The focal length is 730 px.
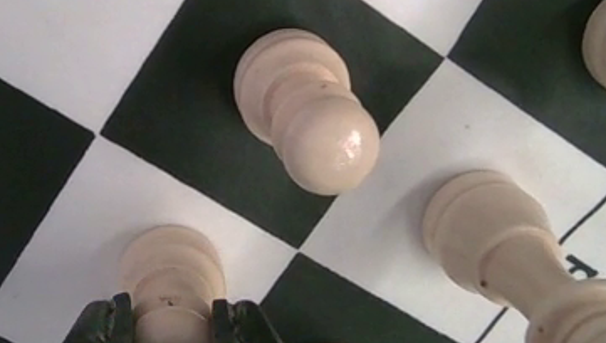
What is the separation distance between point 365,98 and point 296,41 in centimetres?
1.7

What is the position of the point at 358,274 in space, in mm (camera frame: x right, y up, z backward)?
(8, -16, -124)

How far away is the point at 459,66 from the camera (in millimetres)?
113

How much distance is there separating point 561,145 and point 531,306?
31 mm

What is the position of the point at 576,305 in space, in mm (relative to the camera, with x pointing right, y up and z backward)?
(31, -15, -94)

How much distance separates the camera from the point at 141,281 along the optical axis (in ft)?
0.347

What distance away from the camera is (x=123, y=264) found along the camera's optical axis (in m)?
0.112

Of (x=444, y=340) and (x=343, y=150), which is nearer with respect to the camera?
(x=343, y=150)

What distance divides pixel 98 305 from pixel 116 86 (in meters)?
0.032

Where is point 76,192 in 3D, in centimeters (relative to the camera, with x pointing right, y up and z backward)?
(-3.4, -0.3, -10.6)

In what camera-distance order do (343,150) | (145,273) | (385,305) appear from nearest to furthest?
(343,150) < (145,273) < (385,305)

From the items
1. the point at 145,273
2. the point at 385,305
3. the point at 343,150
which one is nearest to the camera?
the point at 343,150

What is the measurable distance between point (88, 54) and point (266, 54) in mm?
25

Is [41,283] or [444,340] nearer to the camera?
[41,283]

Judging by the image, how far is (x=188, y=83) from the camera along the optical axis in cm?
10.4

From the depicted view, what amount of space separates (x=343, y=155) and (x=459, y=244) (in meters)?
0.038

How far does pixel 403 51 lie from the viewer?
11.0 cm

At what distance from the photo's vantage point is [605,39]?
113 mm

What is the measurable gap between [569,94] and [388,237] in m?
0.035

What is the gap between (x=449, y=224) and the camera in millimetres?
117

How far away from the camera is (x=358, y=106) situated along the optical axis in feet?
0.281

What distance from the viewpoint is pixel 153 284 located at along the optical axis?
104 millimetres
